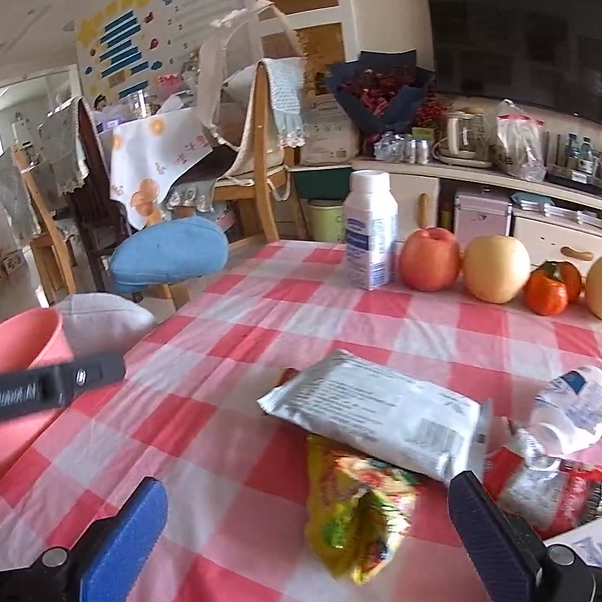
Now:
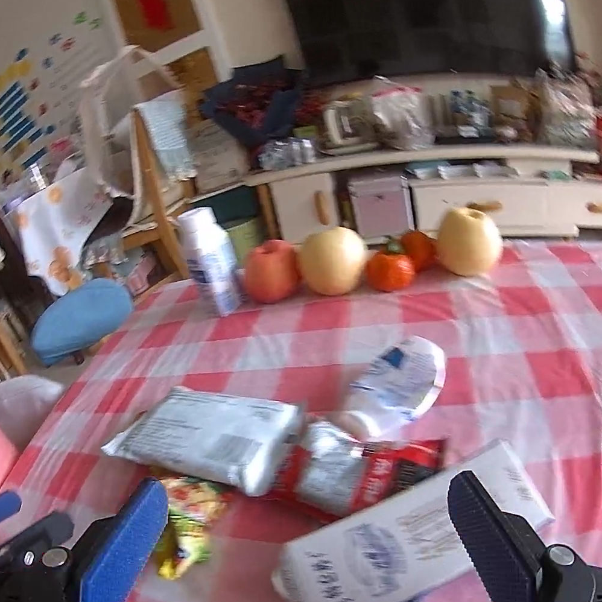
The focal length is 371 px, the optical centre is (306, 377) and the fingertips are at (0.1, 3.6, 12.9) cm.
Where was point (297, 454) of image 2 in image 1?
[503, 457]
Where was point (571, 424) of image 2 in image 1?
out of view
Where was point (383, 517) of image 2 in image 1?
[598, 533]
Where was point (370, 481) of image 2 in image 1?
[570, 497]
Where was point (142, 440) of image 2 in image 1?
[319, 404]
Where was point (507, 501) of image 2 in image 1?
out of view
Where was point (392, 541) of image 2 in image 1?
out of view
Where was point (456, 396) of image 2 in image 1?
out of view
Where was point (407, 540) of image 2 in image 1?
out of view
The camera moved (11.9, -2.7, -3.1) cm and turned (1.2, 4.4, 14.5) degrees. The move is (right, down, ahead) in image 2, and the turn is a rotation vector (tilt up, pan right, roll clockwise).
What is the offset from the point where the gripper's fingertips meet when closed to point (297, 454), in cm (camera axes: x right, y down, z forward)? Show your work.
In image 1: (503, 457)
Lens distortion: too large to triangulate
Depth ≈ 23.6 cm
Right of the camera = (x − centre x) × depth ÷ focal length = (297 − 306) × 23.6 ÷ 371 = -0.6 cm
Down from the camera = (y − centre y) × depth ÷ focal length = (454 − 377) × 23.6 ÷ 371 = 4.9 cm
From the fingertips = (right, down, depth) − fingertips = (-0.6, 4.9, 23.6) − (0.1, 3.6, 12.9) = (-0.7, 1.3, 10.7) cm
If I closed now, would that point be between the fingertips? no
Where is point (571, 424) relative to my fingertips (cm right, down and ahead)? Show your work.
In image 1: out of view, so can't triangulate
Depth ≈ 21.9 cm
Right of the camera ≈ 19.4 cm
Down from the camera ≈ 3.5 cm
From the fingertips = (right, down, depth) − fingertips = (19.4, 3.5, 21.9) − (0.1, 3.6, 12.9) = (19.3, -0.1, 9.0) cm
If I closed now, would that point be between the fingertips? no
